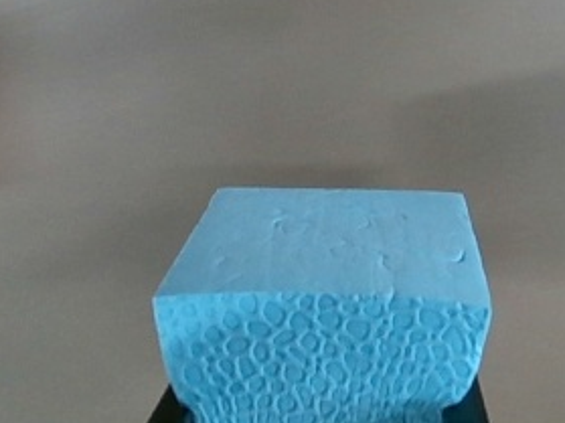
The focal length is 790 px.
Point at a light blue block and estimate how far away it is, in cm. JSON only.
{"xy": [323, 316], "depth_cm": 13.6}
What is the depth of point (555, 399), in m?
0.274
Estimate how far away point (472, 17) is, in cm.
24.0
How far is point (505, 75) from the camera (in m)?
0.244
